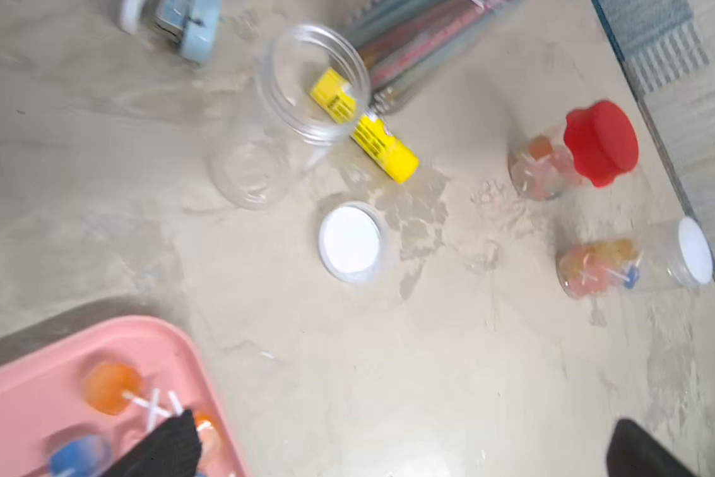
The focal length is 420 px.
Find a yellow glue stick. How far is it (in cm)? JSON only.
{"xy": [384, 147], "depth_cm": 32.6}
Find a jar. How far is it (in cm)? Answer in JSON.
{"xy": [279, 134], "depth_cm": 19.7}
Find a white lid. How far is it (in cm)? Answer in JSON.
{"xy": [695, 247], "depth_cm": 35.6}
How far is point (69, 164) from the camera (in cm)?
22.8
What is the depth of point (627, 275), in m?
0.394
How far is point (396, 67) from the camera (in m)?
0.308
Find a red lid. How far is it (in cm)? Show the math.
Position in the image: (598, 137)
Opposite edges: (587, 108), (616, 176)
Size in pixels = √((616 - 587)² + (176 - 108)²) = 74 px
True size ≈ 6.1 cm
Depth = focal length × true size / size in pixels = 420 × 6.1 / 74 = 34.6 cm
